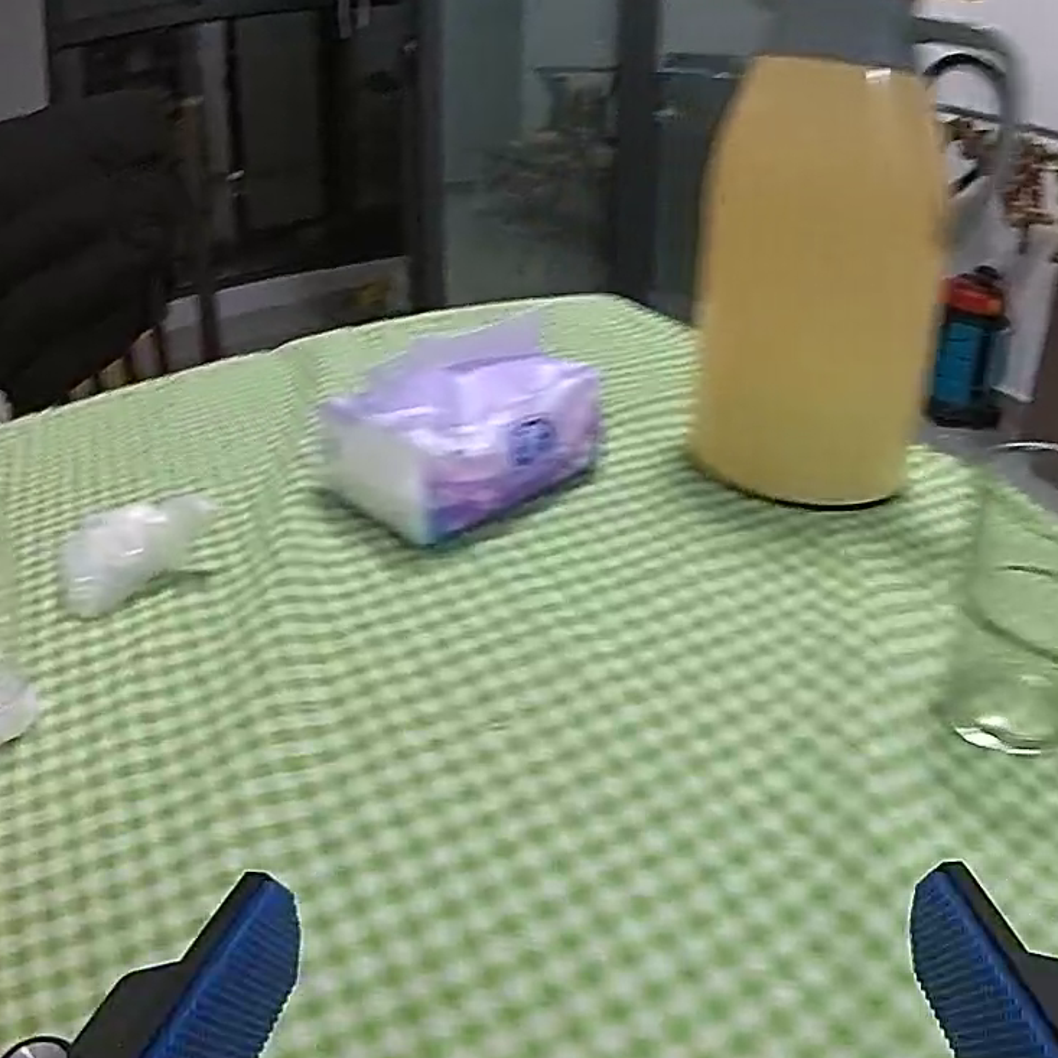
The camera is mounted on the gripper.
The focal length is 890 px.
Which way do you tap the purple tissue pack, left or right in this view, to open the gap between it and the yellow thermos jug?
A. right
B. left
Answer:
B
Assuming the lens faces north, is the yellow thermos jug west or east of the purple tissue pack?
A. west
B. east
Answer:
B
Zoomed in at the bottom of this image and scrolling up, which of the yellow thermos jug or the purple tissue pack comes into view first?
A. the purple tissue pack
B. the yellow thermos jug
Answer:
A
Which is safer from a crop that removes the top part of the photo, the purple tissue pack or the yellow thermos jug?
A. the purple tissue pack
B. the yellow thermos jug
Answer:
A
